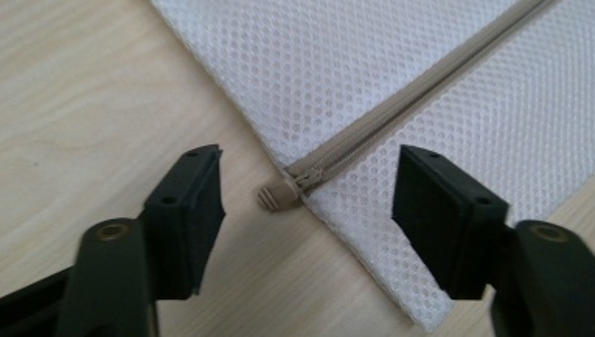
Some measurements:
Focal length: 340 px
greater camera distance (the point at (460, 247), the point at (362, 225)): the point at (362, 225)
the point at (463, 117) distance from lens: 158 mm
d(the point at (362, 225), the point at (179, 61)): 105 mm
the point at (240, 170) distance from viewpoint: 139 mm
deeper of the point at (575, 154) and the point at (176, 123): the point at (575, 154)
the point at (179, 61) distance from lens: 143 mm
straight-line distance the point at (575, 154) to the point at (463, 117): 58 mm
